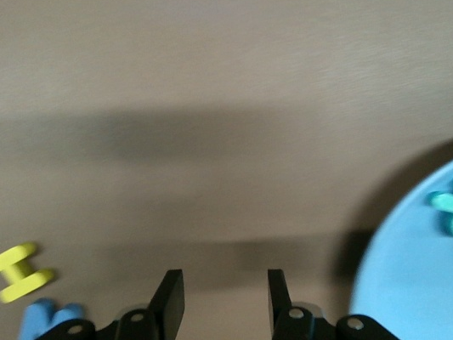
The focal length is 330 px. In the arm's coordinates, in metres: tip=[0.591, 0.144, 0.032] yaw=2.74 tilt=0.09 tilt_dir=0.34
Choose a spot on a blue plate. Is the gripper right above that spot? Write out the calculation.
Blue plate: pixel (397, 300)
Going straight down, the gripper lands at: (232, 253)
Offset right in the picture ≈ 0.098 m
Offset up in the picture ≈ -0.026 m
Picture right, in the arm's axes = (cos(yaw), sin(yaw)) = (cos(2.74), sin(2.74)) = (-0.920, 0.391)
Picture up, in the arm's axes = (-sin(yaw), cos(yaw)) = (-0.391, -0.920)
Move = offset right × picture right + offset up × picture up = 0.098 × (-0.920, 0.391) + (-0.026) × (-0.391, -0.920) = (-0.080, 0.062) m
Goal = tip + move = (0.591, 0.144) + (-0.080, 0.062) = (0.511, 0.206) m
Length of the move = √((-0.080)² + 0.062²) = 0.101 m
Lined up (within 0.02 m)? 0.101 ≥ 0.02, so no
